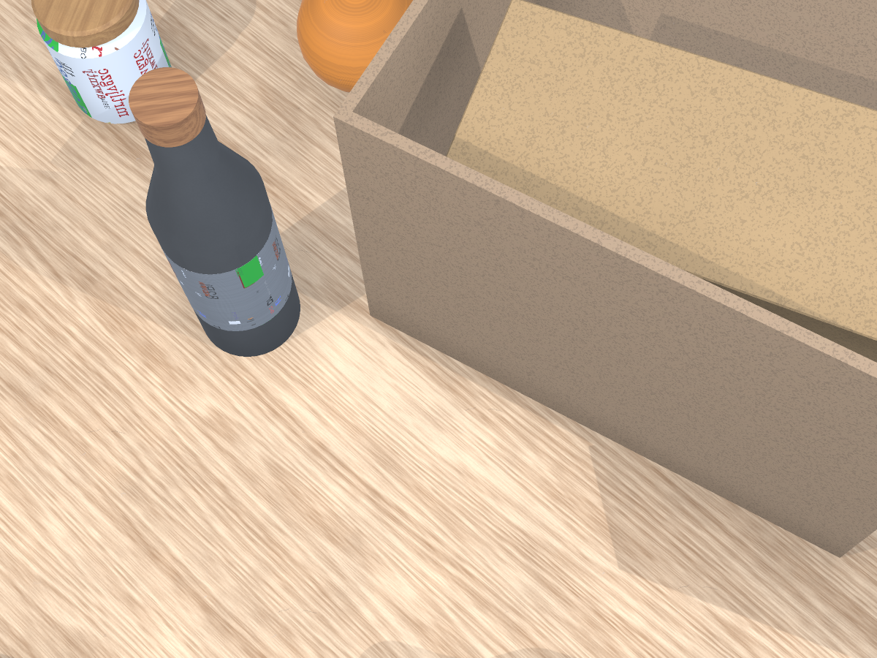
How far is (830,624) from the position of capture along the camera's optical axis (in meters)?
0.67

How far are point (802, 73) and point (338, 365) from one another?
306mm

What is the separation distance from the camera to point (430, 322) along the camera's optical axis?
697 millimetres

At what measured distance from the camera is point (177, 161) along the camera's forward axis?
0.55 meters

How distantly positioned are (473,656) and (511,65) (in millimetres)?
312

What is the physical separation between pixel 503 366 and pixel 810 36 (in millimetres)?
238

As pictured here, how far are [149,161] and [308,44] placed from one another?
128 mm

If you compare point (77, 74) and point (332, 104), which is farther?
point (332, 104)

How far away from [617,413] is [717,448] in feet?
0.19

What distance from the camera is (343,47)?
2.438 ft

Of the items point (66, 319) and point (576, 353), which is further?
point (66, 319)

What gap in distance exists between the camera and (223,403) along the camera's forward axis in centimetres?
72.3

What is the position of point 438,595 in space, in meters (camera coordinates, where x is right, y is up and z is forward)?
(0.000, -0.146, 0.677)

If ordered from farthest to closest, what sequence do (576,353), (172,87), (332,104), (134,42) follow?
(332,104) → (134,42) → (576,353) → (172,87)

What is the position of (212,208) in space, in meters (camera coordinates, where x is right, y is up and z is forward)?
(-0.107, 0.057, 0.587)

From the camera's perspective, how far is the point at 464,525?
692mm

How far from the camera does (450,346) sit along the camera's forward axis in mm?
715

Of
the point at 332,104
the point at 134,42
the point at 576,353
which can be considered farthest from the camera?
the point at 332,104

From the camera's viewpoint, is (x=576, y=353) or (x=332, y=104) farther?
(x=332, y=104)

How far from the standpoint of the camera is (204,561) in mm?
687

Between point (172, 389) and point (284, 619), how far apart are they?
0.499ft

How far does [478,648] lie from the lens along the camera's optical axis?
2.185 ft

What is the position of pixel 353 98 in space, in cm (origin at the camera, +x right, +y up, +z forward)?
(-3.7, 10.1, 54.2)
